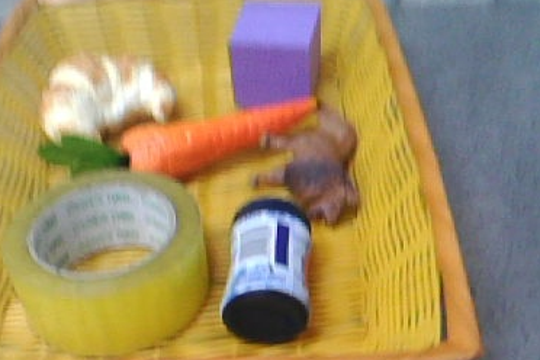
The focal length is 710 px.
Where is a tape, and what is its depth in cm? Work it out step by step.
Pixel: (122, 309)
Edges: (20, 300), (201, 228)
Size in pixels = √((201 − 20)² + (300 − 228)²) = 195 px
Physical size ≈ 10.2 cm
Distance = focal length × physical size / size in pixels = 710 × 10.2 / 195 = 37.1 cm
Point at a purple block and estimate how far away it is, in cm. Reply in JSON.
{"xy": [277, 32], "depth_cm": 51.2}
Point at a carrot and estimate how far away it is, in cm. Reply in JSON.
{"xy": [180, 148], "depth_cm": 47.9}
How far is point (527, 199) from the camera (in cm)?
48.3
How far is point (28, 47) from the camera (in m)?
0.539
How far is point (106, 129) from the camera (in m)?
0.518
